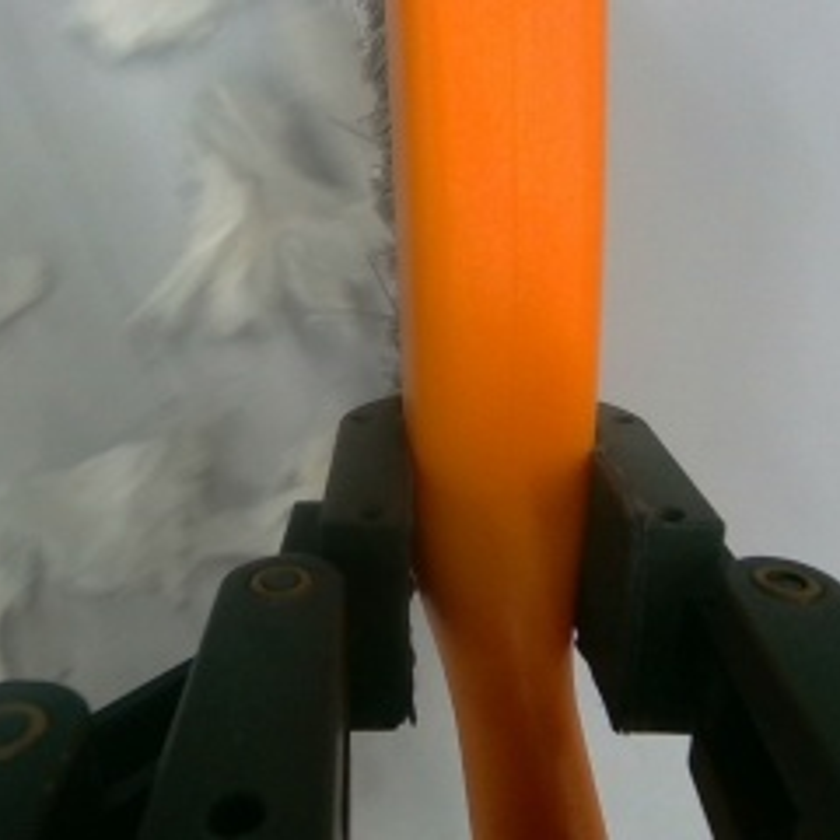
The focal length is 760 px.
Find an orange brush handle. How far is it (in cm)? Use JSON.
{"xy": [498, 61], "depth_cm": 7.8}
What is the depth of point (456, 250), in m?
0.082
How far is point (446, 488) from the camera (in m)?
0.090
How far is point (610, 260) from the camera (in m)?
0.184
